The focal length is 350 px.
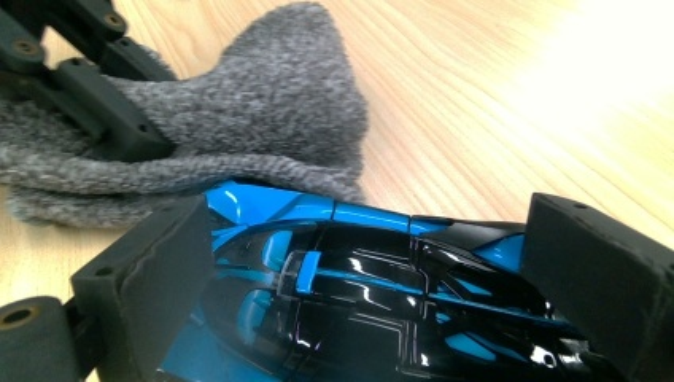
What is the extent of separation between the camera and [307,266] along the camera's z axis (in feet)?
0.30

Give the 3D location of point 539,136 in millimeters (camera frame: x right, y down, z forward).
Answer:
(96, -26, 163)

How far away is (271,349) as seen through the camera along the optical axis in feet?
0.27

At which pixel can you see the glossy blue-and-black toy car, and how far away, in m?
(374, 295), 0.084 m

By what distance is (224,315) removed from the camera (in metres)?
0.08

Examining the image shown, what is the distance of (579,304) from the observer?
69 mm

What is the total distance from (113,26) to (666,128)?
24.5cm

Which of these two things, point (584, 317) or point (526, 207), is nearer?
point (584, 317)

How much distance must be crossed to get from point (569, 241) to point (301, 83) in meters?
0.09

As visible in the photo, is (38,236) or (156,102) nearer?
(156,102)

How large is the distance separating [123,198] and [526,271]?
0.13 meters

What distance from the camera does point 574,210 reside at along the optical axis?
7.4cm

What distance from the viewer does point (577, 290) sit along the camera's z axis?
7.0 cm

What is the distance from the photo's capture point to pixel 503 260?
0.09 meters

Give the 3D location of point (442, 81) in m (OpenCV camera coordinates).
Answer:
(0.058, -0.059, 0.189)

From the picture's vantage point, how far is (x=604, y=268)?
0.211 ft

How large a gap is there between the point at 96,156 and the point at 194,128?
3.7 cm

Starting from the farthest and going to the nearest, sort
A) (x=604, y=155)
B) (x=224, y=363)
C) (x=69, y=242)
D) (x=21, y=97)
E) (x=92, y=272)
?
(x=604, y=155) → (x=69, y=242) → (x=21, y=97) → (x=224, y=363) → (x=92, y=272)
